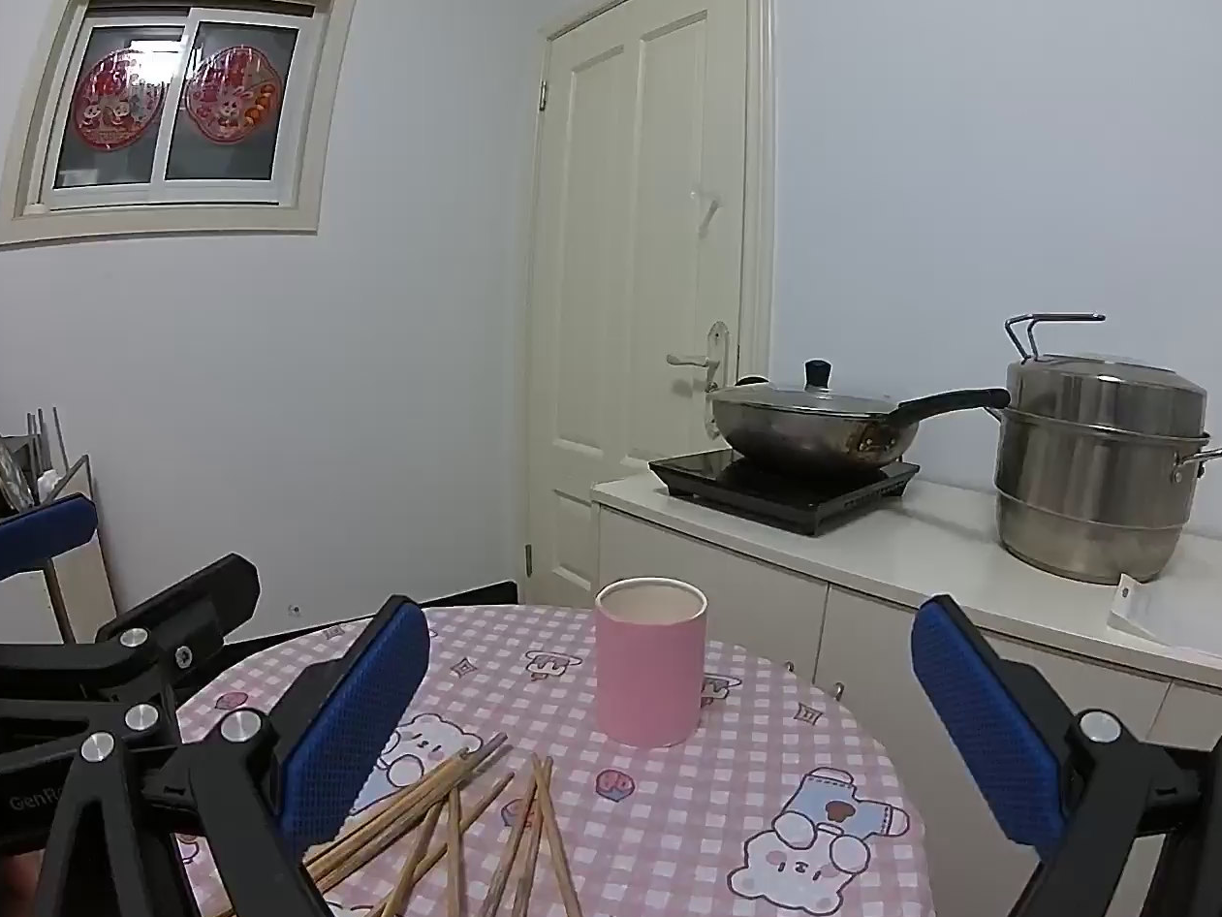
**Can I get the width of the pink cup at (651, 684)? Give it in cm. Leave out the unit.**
8

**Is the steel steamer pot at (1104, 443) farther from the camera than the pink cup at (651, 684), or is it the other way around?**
steel steamer pot

